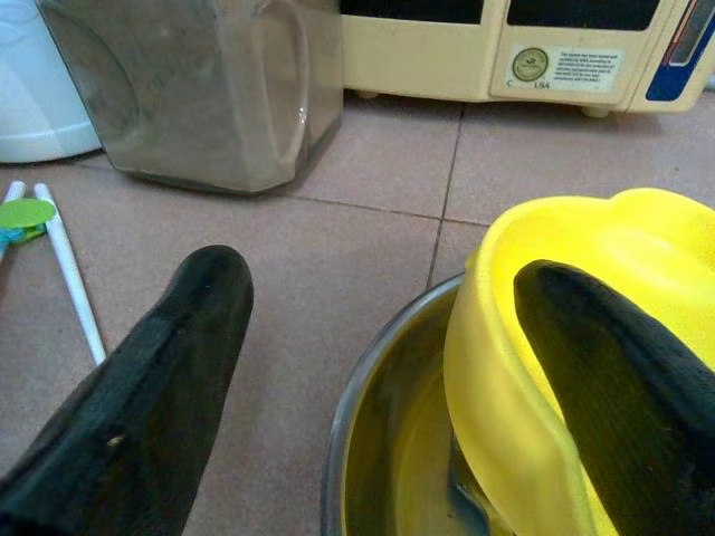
farther from camera: the yellow bowl @ (x=503, y=380) than the surface at (x=335, y=441)?
=> no
In this photo, does the surface at (x=534, y=229) lie less than 10 inches from the point the shot was taken from?
=> yes
Compare the surface at (x=485, y=68) with the surface at (x=74, y=256): which one is closer to the camera?
=> the surface at (x=74, y=256)
quick check: the surface at (x=588, y=423) or the surface at (x=359, y=455) closer to cam?
=> the surface at (x=588, y=423)
